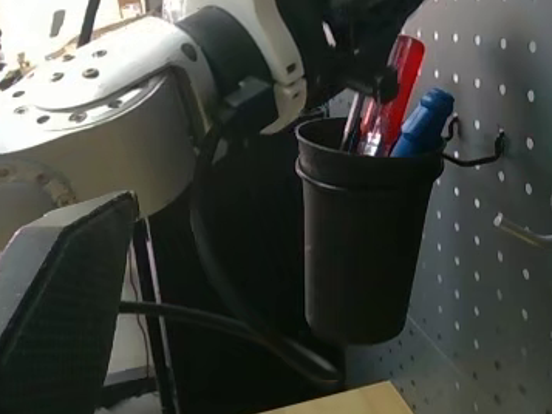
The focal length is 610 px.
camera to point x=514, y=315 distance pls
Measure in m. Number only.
0.345

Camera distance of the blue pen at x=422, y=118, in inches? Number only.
12.2

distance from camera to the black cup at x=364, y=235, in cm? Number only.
31.5

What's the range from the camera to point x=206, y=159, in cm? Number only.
21.7

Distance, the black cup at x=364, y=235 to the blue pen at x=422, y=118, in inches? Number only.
2.7

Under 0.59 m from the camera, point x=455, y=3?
Yes

